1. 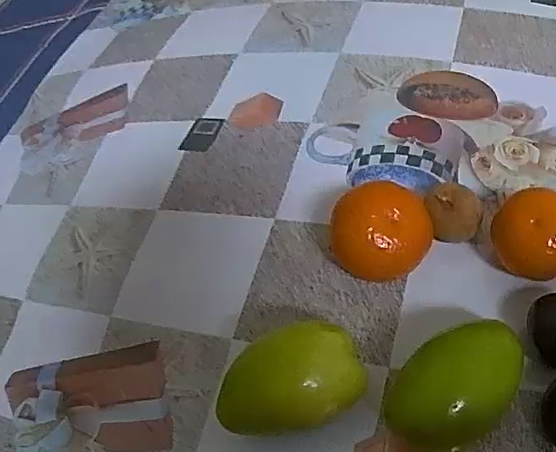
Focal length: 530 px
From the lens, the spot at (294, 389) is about 6.3 in away.
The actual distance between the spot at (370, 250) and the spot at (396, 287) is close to 1.1 in.
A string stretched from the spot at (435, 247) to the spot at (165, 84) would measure 8.3 in.
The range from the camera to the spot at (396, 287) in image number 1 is 8.2 in.
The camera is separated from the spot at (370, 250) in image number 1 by 7.5 in.
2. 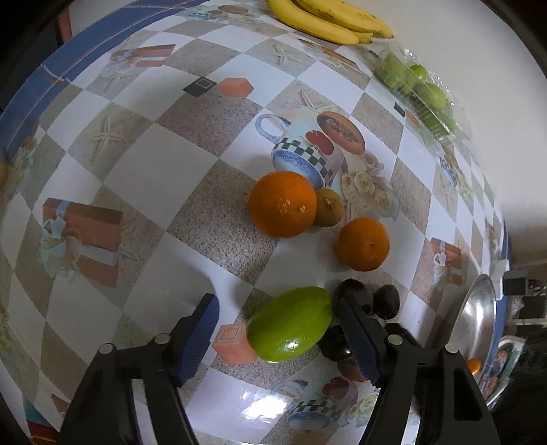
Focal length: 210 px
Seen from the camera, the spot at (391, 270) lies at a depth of 6.3 in.
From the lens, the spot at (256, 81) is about 5.9 in away.
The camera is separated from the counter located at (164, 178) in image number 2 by 4.8 in.
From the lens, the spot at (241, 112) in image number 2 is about 5.6 in away.
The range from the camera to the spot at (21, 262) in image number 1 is 11.0 in.
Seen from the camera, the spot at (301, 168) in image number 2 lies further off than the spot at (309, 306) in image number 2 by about 1.5 in.
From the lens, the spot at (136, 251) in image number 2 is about 4.3 in away.
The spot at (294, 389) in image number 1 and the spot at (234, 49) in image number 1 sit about 9.6 in from each other.
